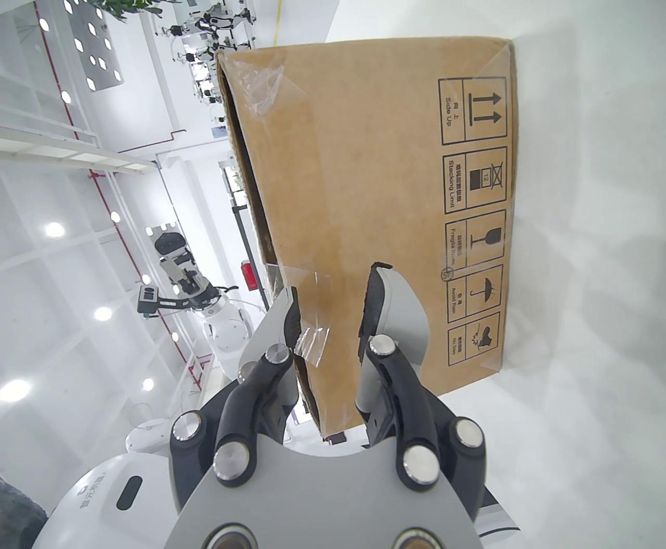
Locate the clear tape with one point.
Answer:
(313,334)

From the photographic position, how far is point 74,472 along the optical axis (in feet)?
9.64

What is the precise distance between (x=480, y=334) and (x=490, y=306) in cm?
2.5

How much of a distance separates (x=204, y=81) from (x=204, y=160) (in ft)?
4.64

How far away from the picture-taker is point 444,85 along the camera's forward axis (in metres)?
0.14

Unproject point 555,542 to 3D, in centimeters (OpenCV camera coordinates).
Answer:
(19.1, 22.9, 19.1)

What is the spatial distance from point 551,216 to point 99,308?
230.37 inches

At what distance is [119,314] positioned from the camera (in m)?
4.55

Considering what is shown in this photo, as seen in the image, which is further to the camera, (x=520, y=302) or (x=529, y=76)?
(x=520, y=302)

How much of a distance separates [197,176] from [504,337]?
6163 millimetres

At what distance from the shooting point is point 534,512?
215 millimetres

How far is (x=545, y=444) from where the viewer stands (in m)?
0.19

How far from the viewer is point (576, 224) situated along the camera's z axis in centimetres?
13.5

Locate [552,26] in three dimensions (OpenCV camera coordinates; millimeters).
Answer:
(111, -125, 113)

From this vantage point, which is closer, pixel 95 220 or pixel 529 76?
pixel 529 76

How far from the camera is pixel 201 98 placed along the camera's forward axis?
4.42 meters

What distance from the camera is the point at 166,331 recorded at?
5665 mm

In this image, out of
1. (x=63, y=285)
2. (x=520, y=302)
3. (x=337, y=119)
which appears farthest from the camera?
(x=63, y=285)
